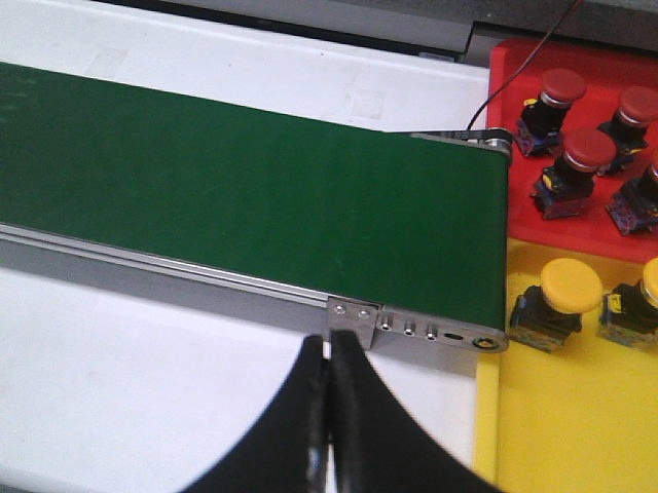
Would cropping away the left half of this picture keep the yellow button at (572, 287) in view?
Answer:
Yes.
Of two statements, 'the yellow button at (572, 287) is left of the centre' and 'the yellow button at (572, 287) is right of the centre', which is true, the second or the first?
Answer:
The second.
